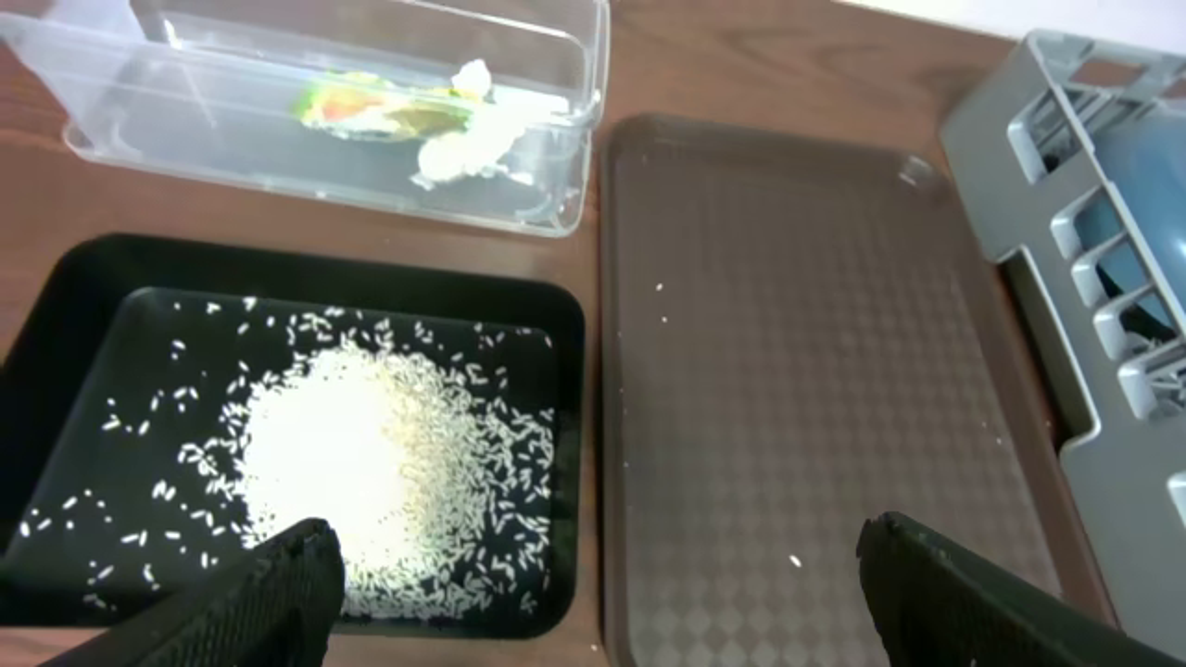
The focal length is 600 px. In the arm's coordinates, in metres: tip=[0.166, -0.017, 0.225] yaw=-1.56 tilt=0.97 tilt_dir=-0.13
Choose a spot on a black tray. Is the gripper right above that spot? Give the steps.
Black tray: pixel (134, 286)
Spot straight below the gripper: (498, 625)
Offset right in the image ≈ -0.219 m
Offset up in the image ≈ 0.165 m
Image right, in the arm's axes = (cos(yaw), sin(yaw)) = (cos(-1.56), sin(-1.56)) = (0.011, -1.000)
Image up, in the arm's axes = (-sin(yaw), cos(yaw)) = (1.000, 0.011)
Move = offset right × image right + offset up × image up = -0.219 × (0.011, -1.000) + 0.165 × (1.000, 0.011) = (0.163, 0.221) m
Goal = tip + move = (0.166, -0.017) + (0.163, 0.221) = (0.329, 0.204) m
Distance to move = √(0.163² + 0.221²) = 0.275 m
Lined up (within 0.02 m)? 0.275 ≥ 0.02, so no
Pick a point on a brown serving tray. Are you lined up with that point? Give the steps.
Brown serving tray: pixel (821, 395)
Spot straight below the gripper: (498, 625)
Offset right in the image ≈ 0.197 m
Offset up in the image ≈ 0.139 m
Image right, in the arm's axes = (cos(yaw), sin(yaw)) = (cos(-1.56), sin(-1.56)) = (0.011, -1.000)
Image up, in the arm's axes = (-sin(yaw), cos(yaw)) = (1.000, 0.011)
Move = offset right × image right + offset up × image up = 0.197 × (0.011, -1.000) + 0.139 × (1.000, 0.011) = (0.141, -0.195) m
Goal = tip + move = (0.166, -0.017) + (0.141, -0.195) = (0.307, -0.212) m
Distance to move = √(0.141² + (-0.195)²) = 0.241 m
Lined up (within 0.02 m)? 0.241 ≥ 0.02, so no
